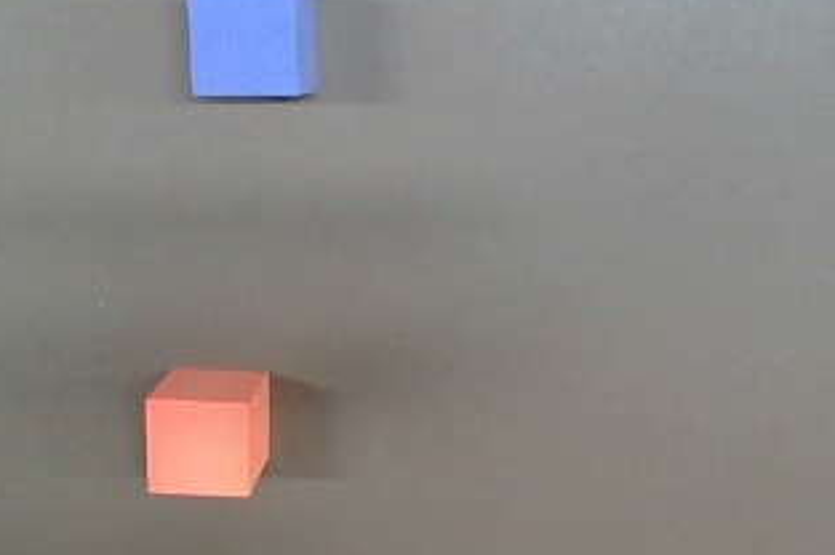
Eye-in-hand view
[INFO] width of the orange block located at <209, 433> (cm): 7.4
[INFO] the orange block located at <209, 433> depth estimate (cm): 61.2
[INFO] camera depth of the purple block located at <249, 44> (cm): 56.8
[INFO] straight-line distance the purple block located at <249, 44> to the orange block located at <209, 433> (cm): 22.9
